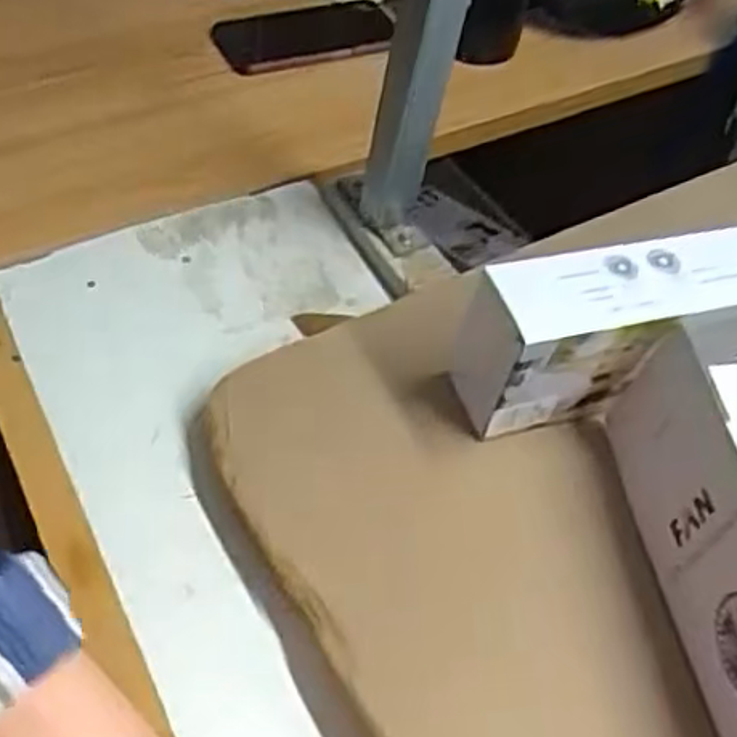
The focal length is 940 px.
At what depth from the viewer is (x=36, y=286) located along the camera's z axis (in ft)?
2.005

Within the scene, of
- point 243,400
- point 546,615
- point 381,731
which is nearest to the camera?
point 381,731

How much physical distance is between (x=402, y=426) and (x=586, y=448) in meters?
0.103

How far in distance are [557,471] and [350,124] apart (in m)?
0.336

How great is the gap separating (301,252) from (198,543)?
230mm

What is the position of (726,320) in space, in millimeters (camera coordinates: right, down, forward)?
(185, -26, 519)

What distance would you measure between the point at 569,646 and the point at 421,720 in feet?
0.283

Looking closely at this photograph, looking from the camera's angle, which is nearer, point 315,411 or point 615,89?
point 315,411

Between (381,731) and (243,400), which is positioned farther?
(243,400)

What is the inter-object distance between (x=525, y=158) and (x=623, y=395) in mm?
764

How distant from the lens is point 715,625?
46.6 centimetres

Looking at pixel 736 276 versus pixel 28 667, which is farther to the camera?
pixel 736 276

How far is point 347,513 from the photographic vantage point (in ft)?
1.683

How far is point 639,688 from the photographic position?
48.8 cm

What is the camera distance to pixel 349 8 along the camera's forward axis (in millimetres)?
854

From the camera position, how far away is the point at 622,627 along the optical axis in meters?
0.500

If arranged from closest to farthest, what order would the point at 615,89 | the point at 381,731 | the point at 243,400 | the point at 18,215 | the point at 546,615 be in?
the point at 381,731 → the point at 546,615 → the point at 243,400 → the point at 18,215 → the point at 615,89

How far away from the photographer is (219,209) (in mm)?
666

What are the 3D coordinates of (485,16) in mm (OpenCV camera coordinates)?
(101, -308, 828)

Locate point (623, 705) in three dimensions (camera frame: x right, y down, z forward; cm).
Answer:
(12.0, 16.1, 48.2)

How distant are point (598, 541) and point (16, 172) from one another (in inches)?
18.52

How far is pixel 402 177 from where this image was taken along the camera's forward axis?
0.618 m

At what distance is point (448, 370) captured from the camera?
0.569 m
